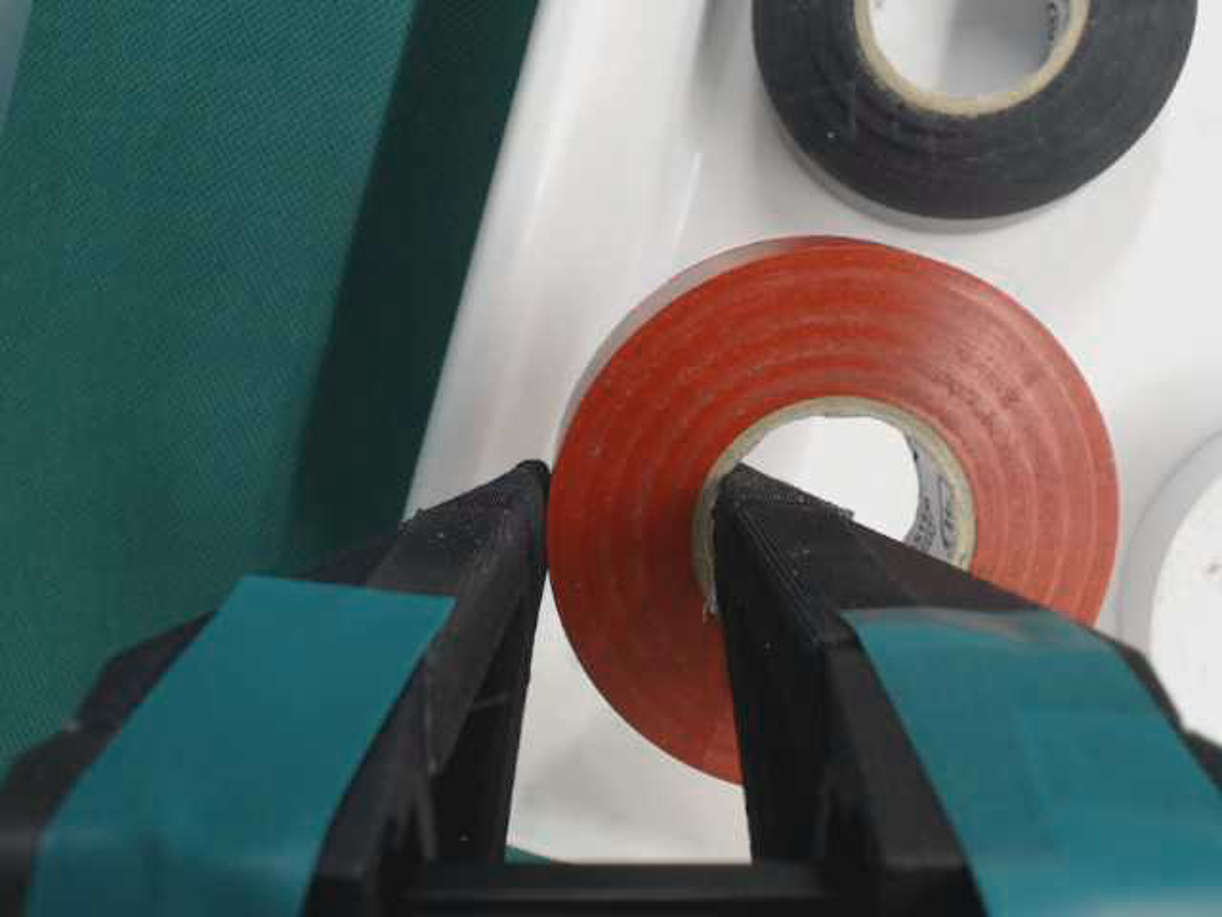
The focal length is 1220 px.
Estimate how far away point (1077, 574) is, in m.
0.15
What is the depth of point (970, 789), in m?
0.07
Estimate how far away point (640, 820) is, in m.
0.21
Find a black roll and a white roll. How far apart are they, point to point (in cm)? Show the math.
Black roll: at (965, 161), depth ~ 20.2 cm
White roll: at (1173, 564), depth ~ 20.0 cm
Difference across the image ~ 7.5 cm
Depth difference = 20.2 - 20.0 = 0.2 cm
Total distance = sqrt(difference across the image**2 + depth difference**2) = sqrt(7.5**2 + 0.2**2) = 7.5 cm
